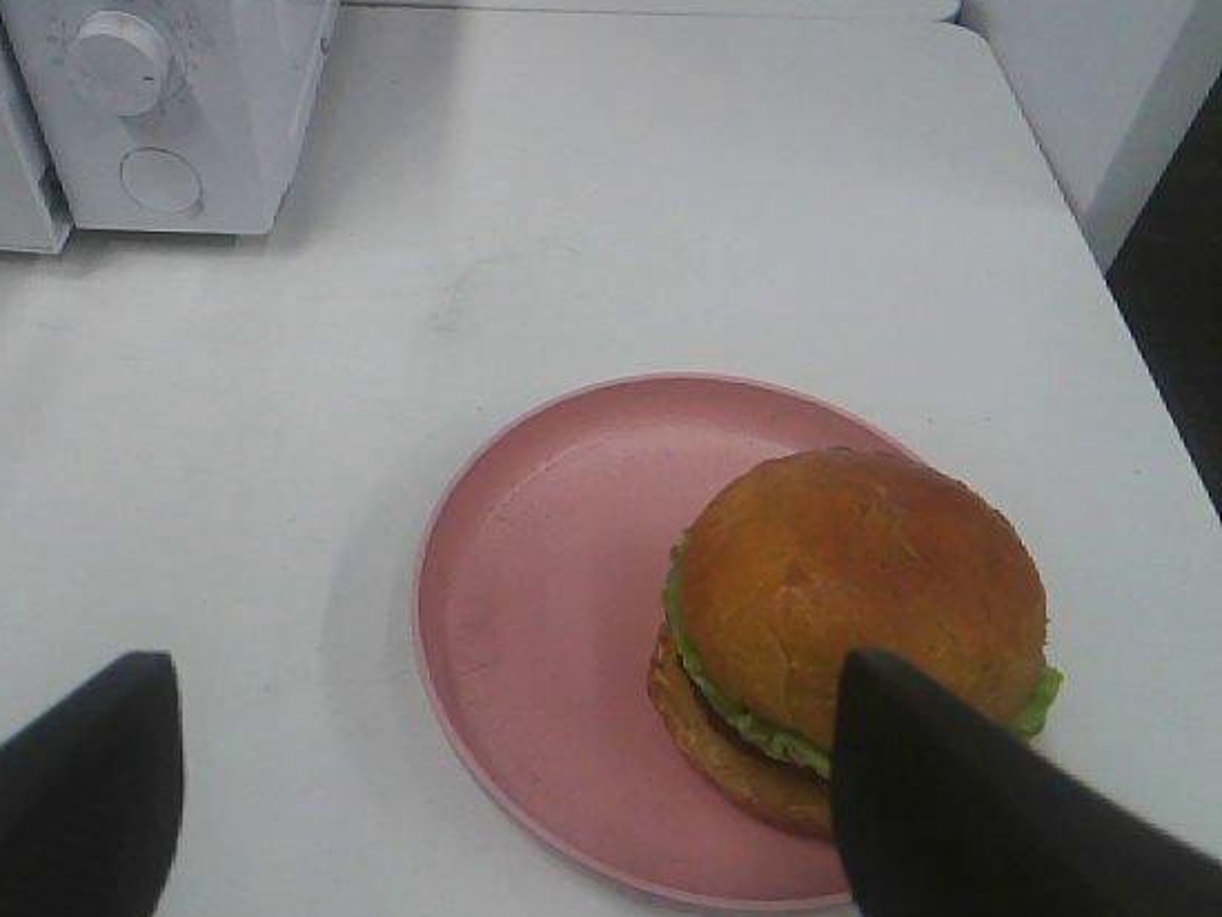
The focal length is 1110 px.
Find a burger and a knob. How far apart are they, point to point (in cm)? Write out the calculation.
Burger: pixel (824, 555), depth ≈ 30.5 cm
Knob: pixel (121, 58), depth ≈ 43.5 cm
Difference across the image ≈ 29.8 cm
Depth difference = 43.5 − 30.5 = 13.0 cm
Straight-line distance = √(difference across the image² + depth difference²) = √(29.8² + 13.0²) = 32.5 cm
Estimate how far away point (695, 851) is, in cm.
35.1
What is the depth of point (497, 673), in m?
0.39
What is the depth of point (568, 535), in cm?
42.5
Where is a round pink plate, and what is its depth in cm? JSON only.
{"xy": [557, 526], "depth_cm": 42.8}
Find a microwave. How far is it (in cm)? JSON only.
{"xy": [3, 99], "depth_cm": 47.0}
